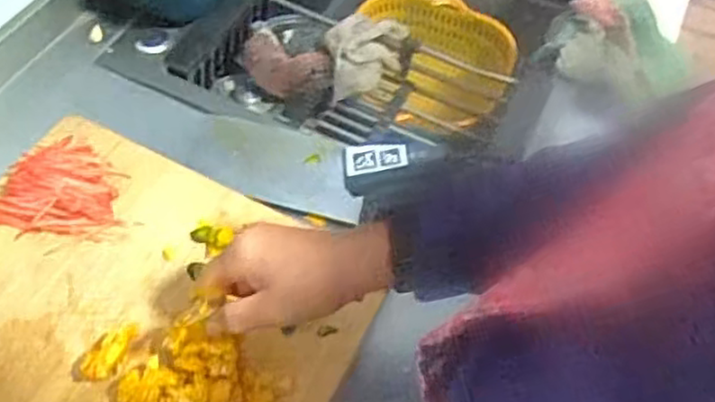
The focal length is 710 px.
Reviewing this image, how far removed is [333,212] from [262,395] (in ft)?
0.60

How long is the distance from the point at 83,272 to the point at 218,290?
14.3 centimetres

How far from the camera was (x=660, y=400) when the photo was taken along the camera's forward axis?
0.711ft

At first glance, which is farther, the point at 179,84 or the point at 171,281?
the point at 179,84

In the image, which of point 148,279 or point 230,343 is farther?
point 148,279

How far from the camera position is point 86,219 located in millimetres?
580

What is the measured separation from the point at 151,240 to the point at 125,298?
0.188 ft

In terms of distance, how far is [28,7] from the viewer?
69.8 cm

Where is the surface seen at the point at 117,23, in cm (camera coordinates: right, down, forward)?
(-26.5, -19.6, 75.3)

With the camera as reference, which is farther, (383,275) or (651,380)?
(383,275)

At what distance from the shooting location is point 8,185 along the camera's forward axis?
583 mm

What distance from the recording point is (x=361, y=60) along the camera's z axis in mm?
795

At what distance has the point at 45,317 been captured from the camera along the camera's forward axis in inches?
20.83

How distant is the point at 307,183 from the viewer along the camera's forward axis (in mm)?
656

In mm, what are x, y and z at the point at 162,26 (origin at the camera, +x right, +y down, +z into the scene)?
(-215, -193, 759)

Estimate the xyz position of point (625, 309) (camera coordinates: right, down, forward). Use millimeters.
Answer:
(82, 33, 238)

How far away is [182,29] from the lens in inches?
29.48

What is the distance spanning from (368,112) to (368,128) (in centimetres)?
1.8

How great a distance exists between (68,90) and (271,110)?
0.734 feet

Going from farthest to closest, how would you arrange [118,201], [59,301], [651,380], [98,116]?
1. [98,116]
2. [118,201]
3. [59,301]
4. [651,380]

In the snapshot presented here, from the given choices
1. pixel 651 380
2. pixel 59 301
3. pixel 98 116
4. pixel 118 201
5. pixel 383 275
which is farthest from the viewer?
pixel 98 116

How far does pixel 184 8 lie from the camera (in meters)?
0.74

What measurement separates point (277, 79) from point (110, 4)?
0.20 m
